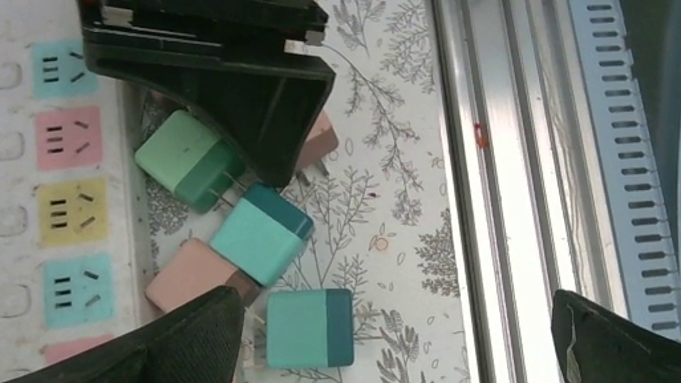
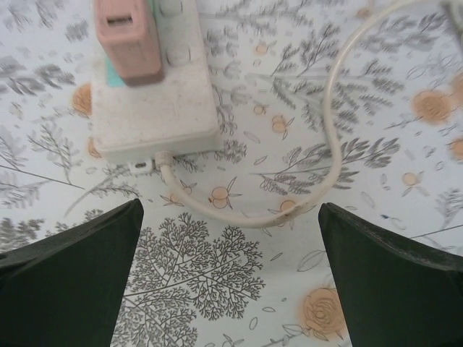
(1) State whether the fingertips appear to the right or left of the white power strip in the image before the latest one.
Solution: right
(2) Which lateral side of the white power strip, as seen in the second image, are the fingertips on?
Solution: right
